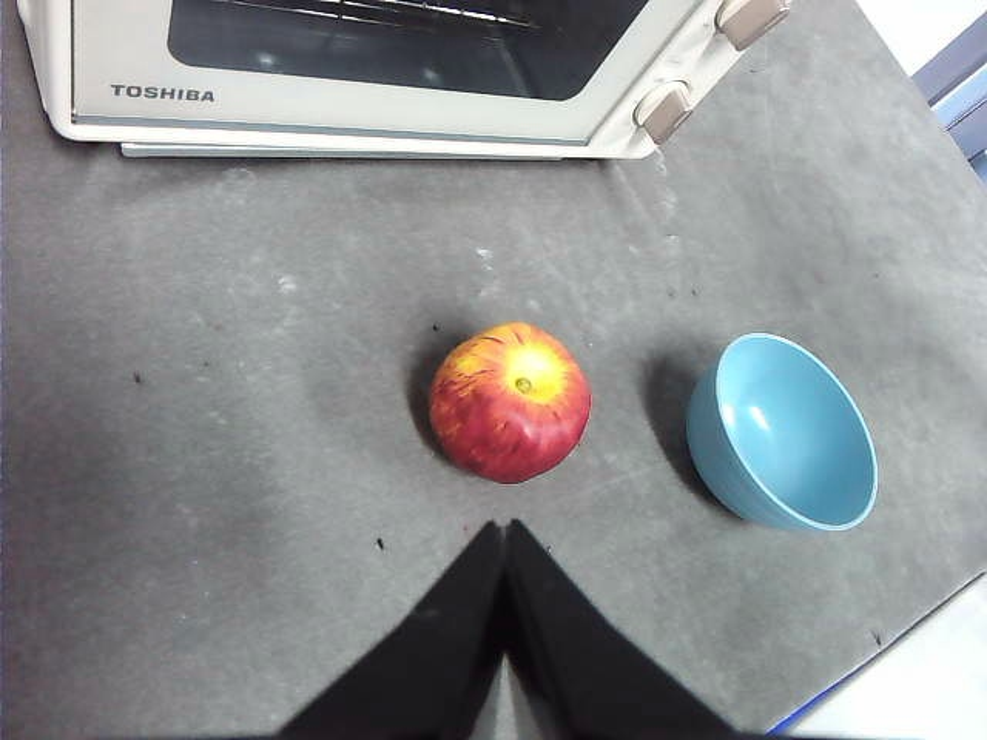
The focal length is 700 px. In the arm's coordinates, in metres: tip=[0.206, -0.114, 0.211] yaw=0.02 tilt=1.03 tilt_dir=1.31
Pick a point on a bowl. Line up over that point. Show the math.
Bowl: pixel (784, 433)
Where the gripper would land: (288, 719)
Error right in the picture ≈ 0.286 m
Error up in the picture ≈ 0.185 m
Picture right, in the arm's axes = (cos(yaw), sin(yaw)) = (cos(0.02), sin(0.02)) = (1.000, 0.020)
Picture up, in the arm's axes = (-sin(yaw), cos(yaw)) = (-0.020, 1.000)
Move = error right · picture right + error up · picture up = 0.286 · (1.000, 0.020) + 0.185 · (-0.020, 1.000) = (0.282, 0.191) m
Goal = tip + move = (0.206, -0.114) + (0.282, 0.191) = (0.488, 0.077) m
Length of the move = √(0.282² + 0.191²) = 0.341 m
Lined up before the move (within 0.02 m)? 0.341 ≥ 0.02, so no
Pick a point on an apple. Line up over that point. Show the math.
Apple: pixel (511, 401)
Where the gripper would land: (288, 719)
Error right in the picture ≈ 0.061 m
Error up in the picture ≈ 0.120 m
Picture right, in the arm's axes = (cos(yaw), sin(yaw)) = (cos(0.02), sin(0.02)) = (1.000, 0.020)
Picture up, in the arm's axes = (-sin(yaw), cos(yaw)) = (-0.020, 1.000)
Move = error right · picture right + error up · picture up = 0.061 · (1.000, 0.020) + 0.120 · (-0.020, 1.000) = (0.059, 0.121) m
Goal = tip + move = (0.206, -0.114) + (0.059, 0.121) = (0.265, 0.007) m
Length of the move = √(0.059² + 0.121²) = 0.135 m
Lined up before the move (within 0.02 m)? 0.135 ≥ 0.02, so no
